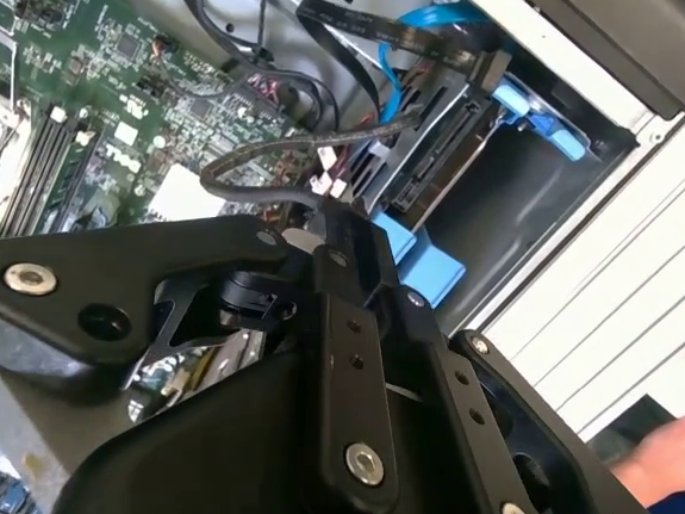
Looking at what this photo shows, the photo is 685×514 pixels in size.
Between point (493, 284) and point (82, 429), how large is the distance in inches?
7.68

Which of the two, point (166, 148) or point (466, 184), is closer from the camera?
point (466, 184)

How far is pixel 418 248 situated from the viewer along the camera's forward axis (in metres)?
0.228

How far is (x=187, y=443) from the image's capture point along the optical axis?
0.064 m

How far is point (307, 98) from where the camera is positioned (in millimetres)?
326

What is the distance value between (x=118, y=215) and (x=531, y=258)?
0.294 m

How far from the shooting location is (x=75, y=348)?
64mm

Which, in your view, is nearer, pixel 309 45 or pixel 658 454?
pixel 309 45

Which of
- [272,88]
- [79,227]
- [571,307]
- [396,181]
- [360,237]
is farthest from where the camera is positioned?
[571,307]

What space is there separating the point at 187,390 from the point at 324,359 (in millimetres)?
344

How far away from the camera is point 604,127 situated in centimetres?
19.0

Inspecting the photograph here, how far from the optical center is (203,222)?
0.103 m

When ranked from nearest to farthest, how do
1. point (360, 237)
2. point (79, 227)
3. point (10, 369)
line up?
point (10, 369)
point (360, 237)
point (79, 227)

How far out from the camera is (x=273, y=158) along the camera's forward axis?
0.336m

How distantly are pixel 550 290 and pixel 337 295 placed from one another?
1.148ft

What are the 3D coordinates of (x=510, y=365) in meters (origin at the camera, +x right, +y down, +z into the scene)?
(0.041, 0.027, 0.117)

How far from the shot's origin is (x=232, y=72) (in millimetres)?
314

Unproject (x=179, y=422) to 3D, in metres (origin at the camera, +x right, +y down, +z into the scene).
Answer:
(-0.023, 0.023, 0.066)

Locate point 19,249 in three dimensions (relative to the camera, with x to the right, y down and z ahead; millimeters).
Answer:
(-50, -1, 72)

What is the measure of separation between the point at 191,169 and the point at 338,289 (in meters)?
0.266

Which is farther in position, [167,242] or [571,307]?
[571,307]

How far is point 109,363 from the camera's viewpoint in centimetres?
6.5
